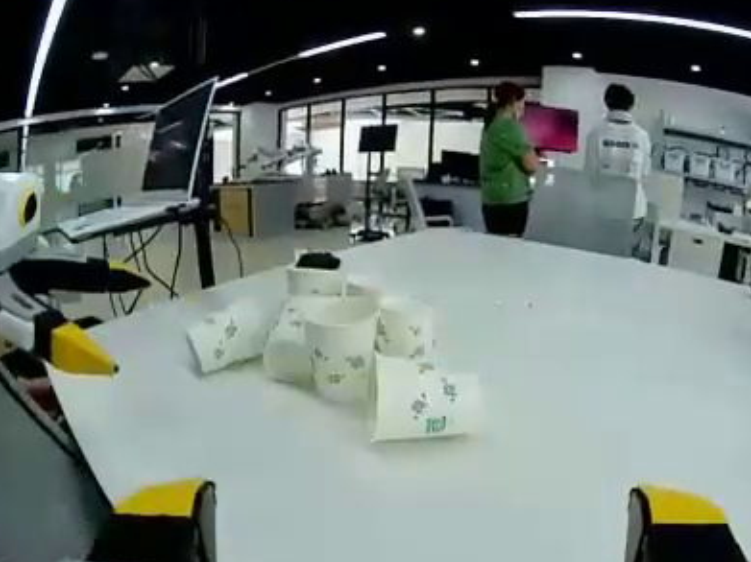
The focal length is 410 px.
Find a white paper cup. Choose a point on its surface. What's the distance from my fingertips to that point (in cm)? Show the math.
Where the fingertips would meet: at (450, 459), depth ≈ 12.8 cm
White paper cup: at (406, 321), depth ≈ 36.4 cm
Ahead = object depth − fingertip depth = 36.4 − 12.8 = 23.6 cm
Right of the fingertips ≈ -2.1 cm
Down from the fingertips ≈ -3.1 cm
Distance = √(ahead² + right² + down²) = √(23.6² + (-2.1)² + (-3.1)²) = 23.9 cm
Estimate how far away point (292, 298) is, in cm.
42.0
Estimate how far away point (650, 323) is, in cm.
58.4
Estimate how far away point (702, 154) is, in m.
3.609
